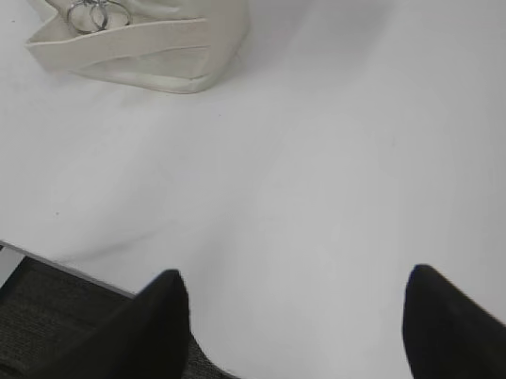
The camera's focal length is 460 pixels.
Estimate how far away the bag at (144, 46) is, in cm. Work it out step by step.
Actual size ≈ 18.2 cm
Edges: (26, 46), (238, 46)
Size in pixels = 238 - 26 = 212 px
Distance from the camera = focal length · actual size / size in pixels = 460 · 18.2 / 212 = 39.5 cm
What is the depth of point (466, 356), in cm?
8.3
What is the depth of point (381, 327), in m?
0.329
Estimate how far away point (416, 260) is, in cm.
35.6
